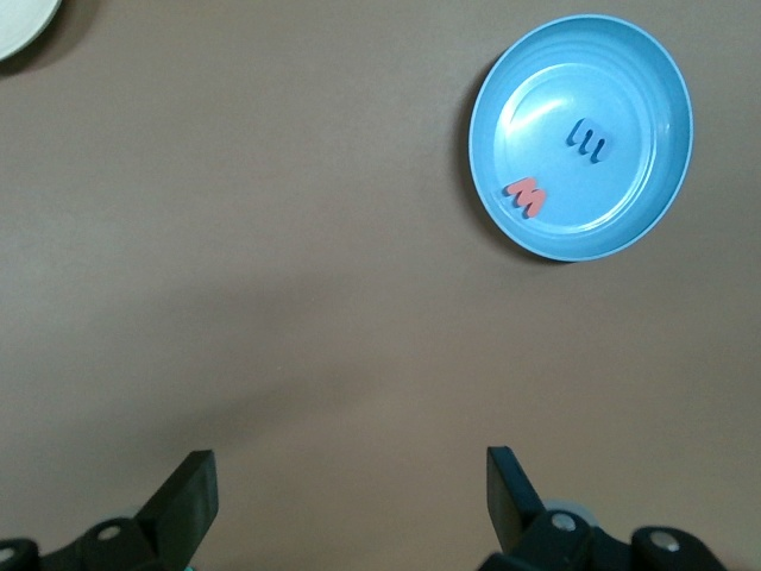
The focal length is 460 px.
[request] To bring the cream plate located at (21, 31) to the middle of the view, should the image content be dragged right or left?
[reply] right
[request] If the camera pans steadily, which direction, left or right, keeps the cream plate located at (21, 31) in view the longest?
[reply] left
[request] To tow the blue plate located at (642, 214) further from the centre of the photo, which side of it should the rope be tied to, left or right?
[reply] right
